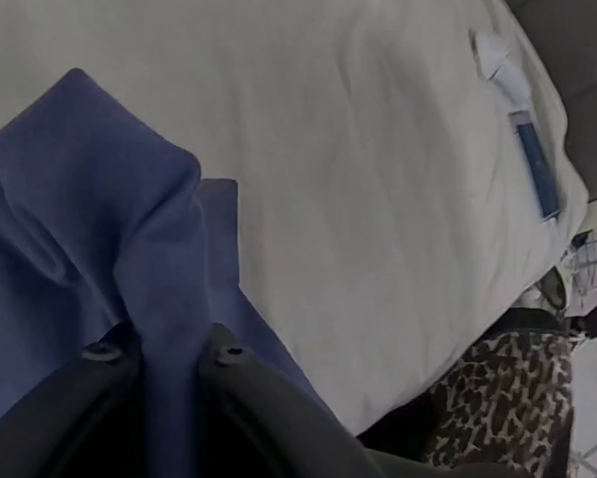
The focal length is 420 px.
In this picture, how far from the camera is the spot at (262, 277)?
About 25.6 cm.
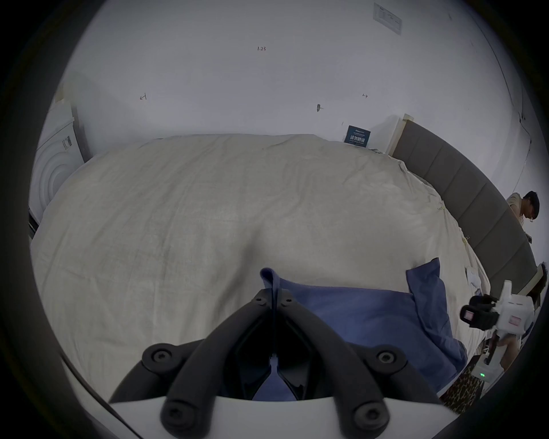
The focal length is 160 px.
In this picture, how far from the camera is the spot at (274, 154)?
About 57.4 cm.
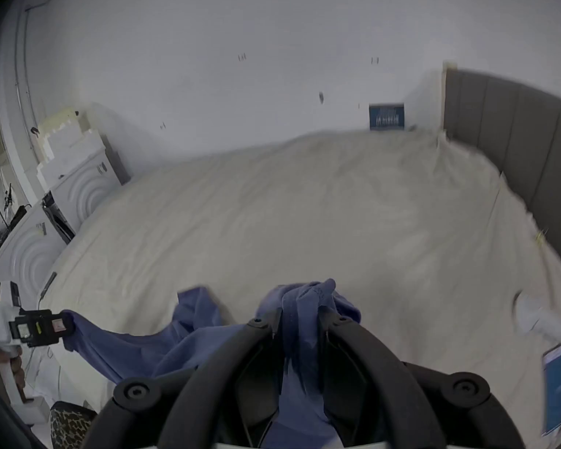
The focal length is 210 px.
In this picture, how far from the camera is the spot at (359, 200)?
About 46.4 cm.
